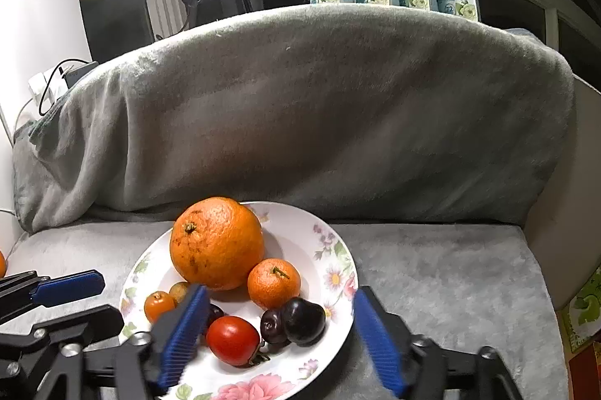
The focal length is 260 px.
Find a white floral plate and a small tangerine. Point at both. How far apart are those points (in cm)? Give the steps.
White floral plate: pixel (306, 231), depth ≈ 20.8 cm
Small tangerine: pixel (275, 283), depth ≈ 16.4 cm
Gap in the image plane ≈ 4.1 cm
Depth gap = 20.8 - 16.4 = 4.4 cm
Distance = √(gap in the image plane² + depth gap²) = √(4.1² + 4.4²) = 6.0 cm
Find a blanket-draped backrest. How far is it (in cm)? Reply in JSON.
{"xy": [318, 127], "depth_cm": 18.9}
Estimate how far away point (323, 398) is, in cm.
12.9
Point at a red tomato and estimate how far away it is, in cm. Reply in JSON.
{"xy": [233, 340], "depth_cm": 14.0}
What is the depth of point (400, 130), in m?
0.174
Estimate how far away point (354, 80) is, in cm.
15.8
